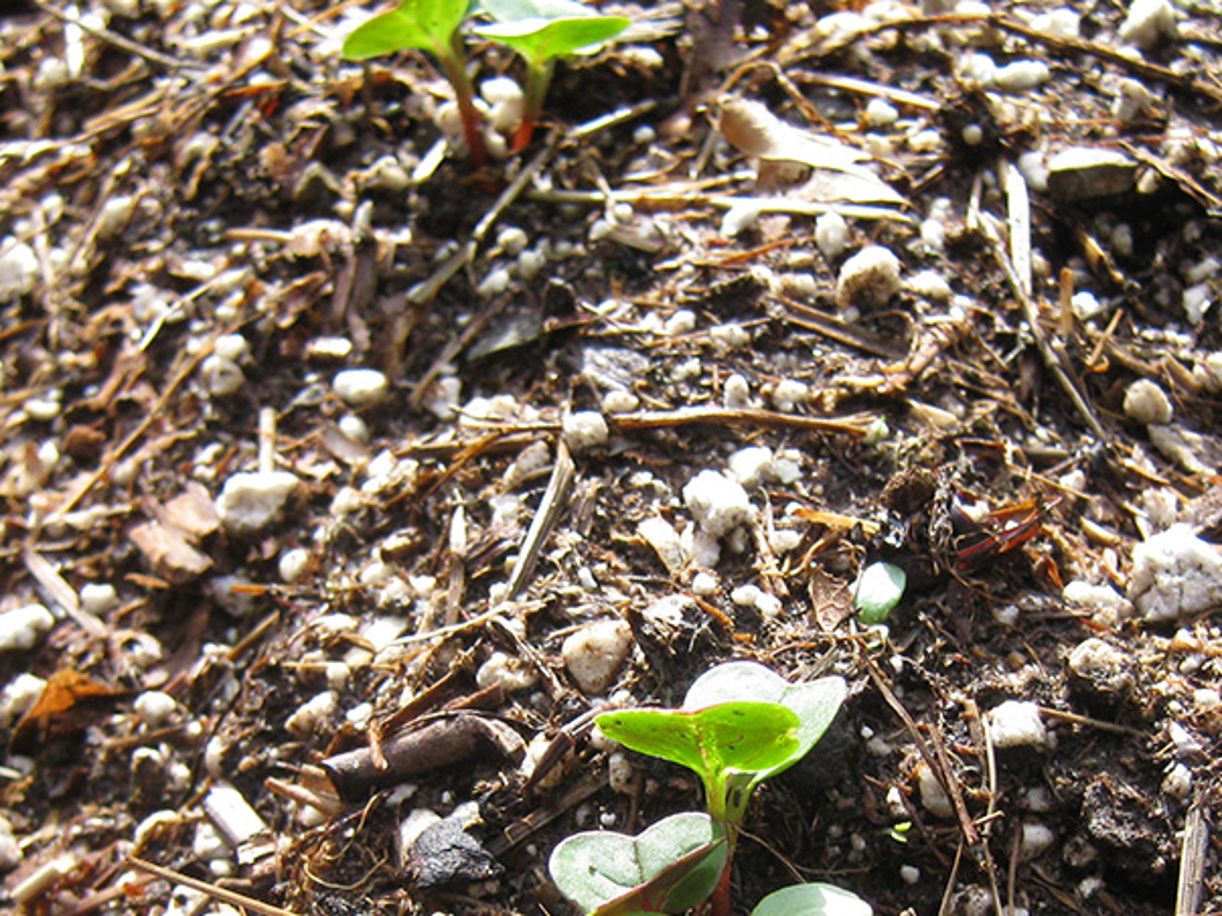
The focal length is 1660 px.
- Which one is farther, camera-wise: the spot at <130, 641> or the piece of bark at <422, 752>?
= spot at <130, 641>
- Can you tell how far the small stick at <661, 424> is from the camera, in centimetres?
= 17.6
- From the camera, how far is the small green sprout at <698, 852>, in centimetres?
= 13.3
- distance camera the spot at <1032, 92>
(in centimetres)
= 20.1
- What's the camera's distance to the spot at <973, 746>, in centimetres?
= 15.3
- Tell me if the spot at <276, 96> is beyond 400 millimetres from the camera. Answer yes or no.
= no
